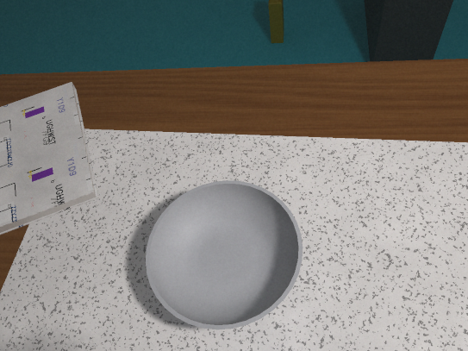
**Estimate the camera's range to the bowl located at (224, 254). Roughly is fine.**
34 cm

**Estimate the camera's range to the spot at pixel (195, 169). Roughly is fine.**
40 cm

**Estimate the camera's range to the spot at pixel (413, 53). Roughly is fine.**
158 cm

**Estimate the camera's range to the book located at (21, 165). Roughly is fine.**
41 cm

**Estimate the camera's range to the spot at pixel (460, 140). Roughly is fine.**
38 cm

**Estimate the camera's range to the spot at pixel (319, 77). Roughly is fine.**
44 cm

